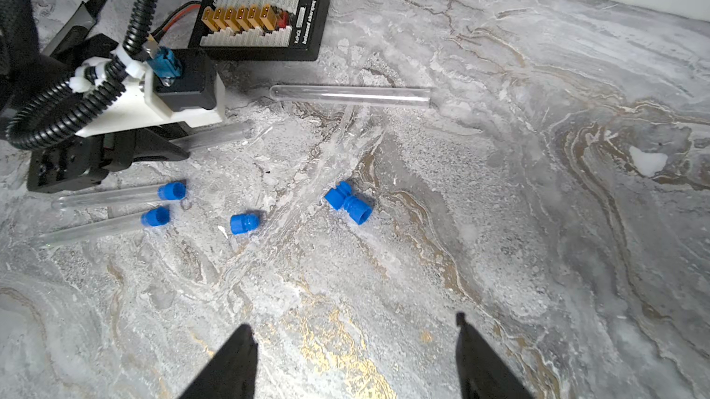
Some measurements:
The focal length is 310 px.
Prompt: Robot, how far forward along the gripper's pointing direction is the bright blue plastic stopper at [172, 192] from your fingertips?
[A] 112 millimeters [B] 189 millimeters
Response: [B]

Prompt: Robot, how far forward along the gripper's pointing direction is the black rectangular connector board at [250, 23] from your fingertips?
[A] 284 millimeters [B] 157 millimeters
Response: [A]

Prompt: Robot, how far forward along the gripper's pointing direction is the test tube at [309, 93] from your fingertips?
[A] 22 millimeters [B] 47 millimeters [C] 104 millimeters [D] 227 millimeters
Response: [D]

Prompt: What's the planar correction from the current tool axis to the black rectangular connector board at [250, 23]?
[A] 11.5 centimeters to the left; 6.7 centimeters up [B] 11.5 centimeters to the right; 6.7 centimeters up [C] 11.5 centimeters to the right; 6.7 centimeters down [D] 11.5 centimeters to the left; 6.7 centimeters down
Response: [A]

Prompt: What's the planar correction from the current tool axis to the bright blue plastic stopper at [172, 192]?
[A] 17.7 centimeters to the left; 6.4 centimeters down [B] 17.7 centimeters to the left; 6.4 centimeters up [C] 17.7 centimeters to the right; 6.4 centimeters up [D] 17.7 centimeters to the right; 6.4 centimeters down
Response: [A]

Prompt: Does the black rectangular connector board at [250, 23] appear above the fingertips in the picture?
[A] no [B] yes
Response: [B]

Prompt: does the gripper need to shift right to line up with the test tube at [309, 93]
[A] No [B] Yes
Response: [A]

